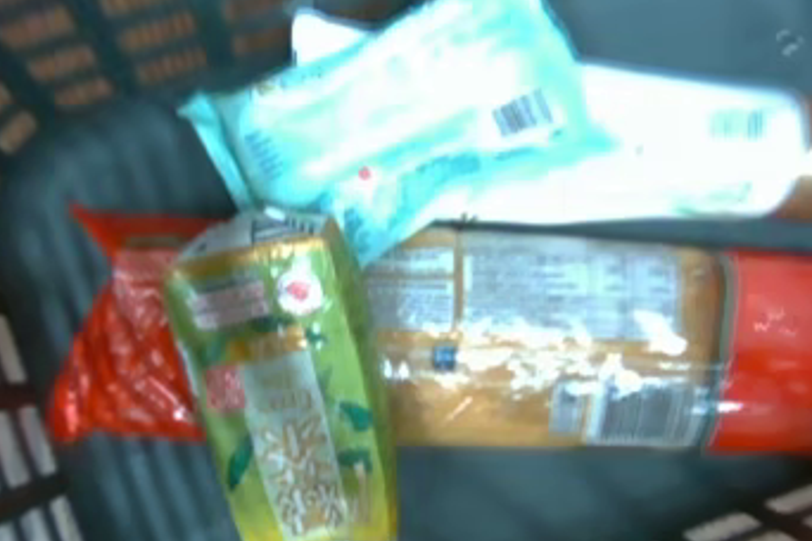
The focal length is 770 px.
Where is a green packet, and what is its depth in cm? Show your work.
Location: (267, 300)
Opposite edges: (209, 438), (381, 384)
Size in pixels = √((381 − 209)² + (438 − 384)²) = 180 px
Actual size ≈ 5.9 cm
Distance = focal length × actual size / size in pixels = 770 × 5.9 / 180 = 25.2 cm
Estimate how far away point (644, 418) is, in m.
0.294
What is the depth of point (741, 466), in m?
0.318
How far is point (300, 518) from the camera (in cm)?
26.5
